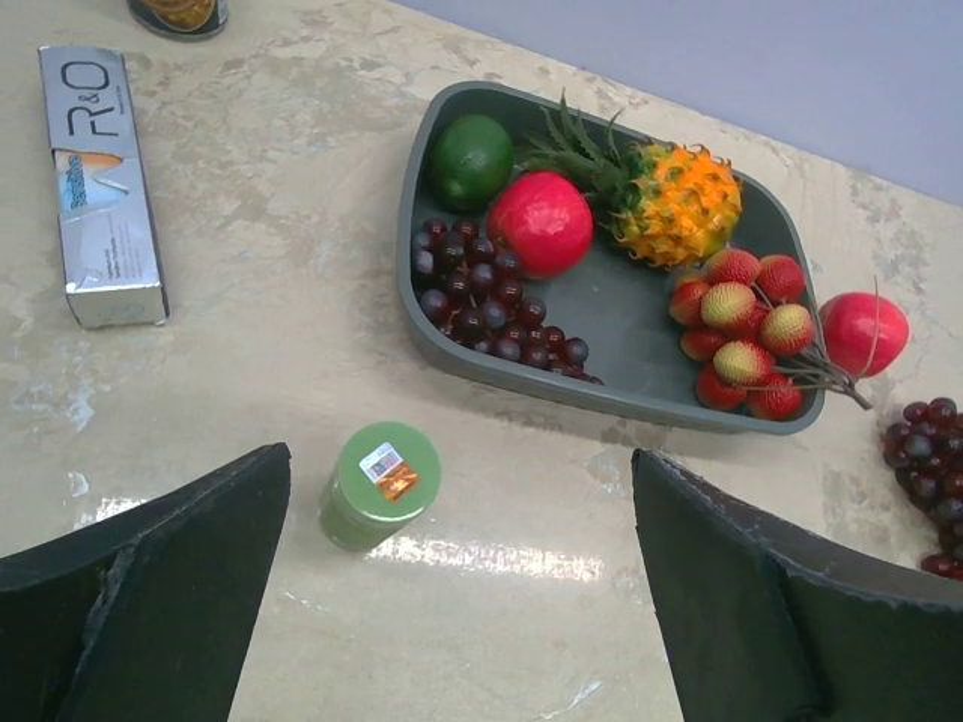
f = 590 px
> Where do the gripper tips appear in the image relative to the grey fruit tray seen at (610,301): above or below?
below
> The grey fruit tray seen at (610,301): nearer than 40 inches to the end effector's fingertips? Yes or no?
yes
